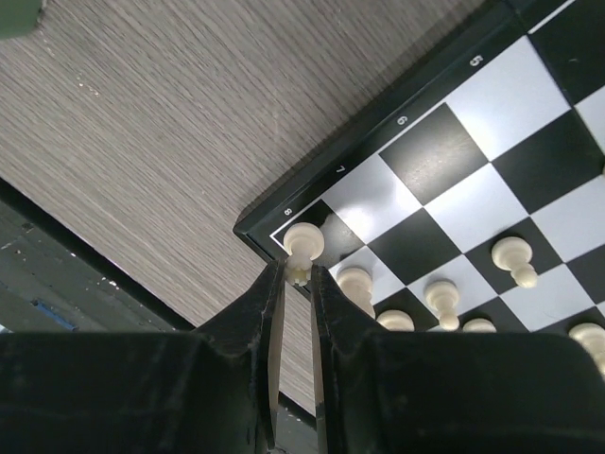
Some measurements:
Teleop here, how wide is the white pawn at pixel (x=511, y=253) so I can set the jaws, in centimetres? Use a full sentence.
Side to side, the width of the white pawn at pixel (x=511, y=253) is about 2.1 centimeters.
